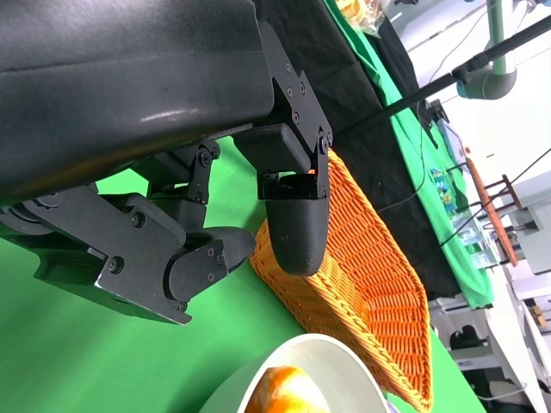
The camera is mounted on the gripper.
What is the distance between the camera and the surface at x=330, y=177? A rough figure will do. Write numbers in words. Forty-three centimetres
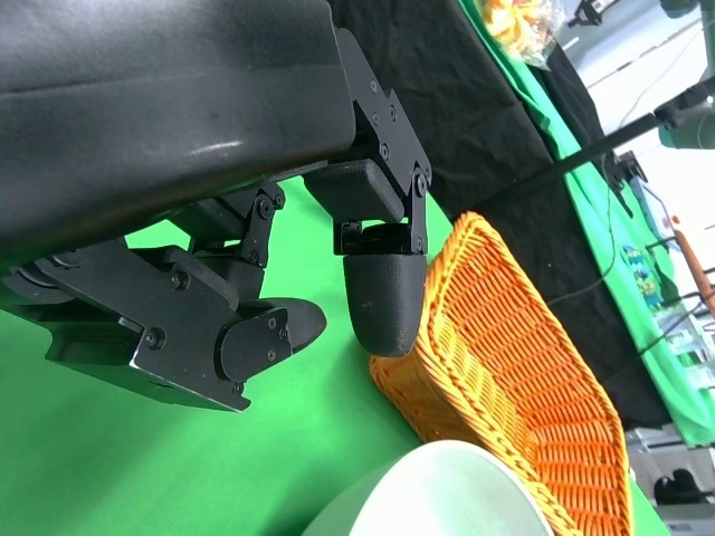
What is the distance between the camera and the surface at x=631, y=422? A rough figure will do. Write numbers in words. Ninety-one centimetres
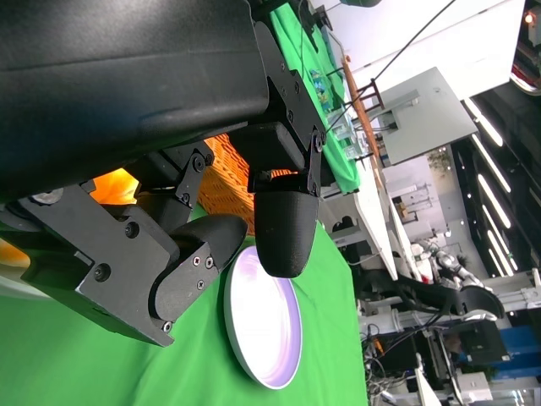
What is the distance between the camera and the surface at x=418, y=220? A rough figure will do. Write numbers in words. Four hundred seventy-nine centimetres
